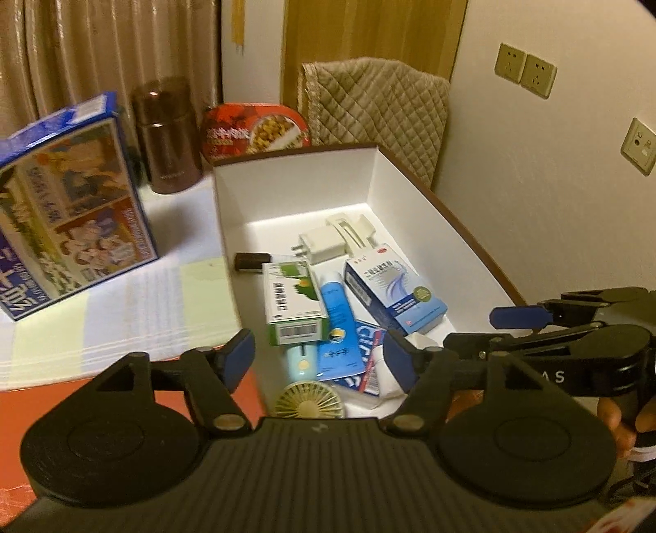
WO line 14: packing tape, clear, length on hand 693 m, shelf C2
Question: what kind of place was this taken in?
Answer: Indoors, at a table by a wall

Question: What's the as-the-crow-flies distance from the wall located at x=533, y=197 to the spot located at x=70, y=230? Give it in inches.
Answer: 35.9

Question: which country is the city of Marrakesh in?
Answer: Morocco

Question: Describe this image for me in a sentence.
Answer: Black gripper jaws reach over an open white box holding small cartons, a blue tube, a white plug and a small fan, with a colourful box and a brown cup beside it.

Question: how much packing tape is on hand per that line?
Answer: There is 693 m of packing tape on hand.

Question: depth from camera for the tabletop located at x=135, y=304
Give it in inches.
Answer: 13.4

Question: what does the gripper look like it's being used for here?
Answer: It seems to be picking items out of or placing them into an open white box.

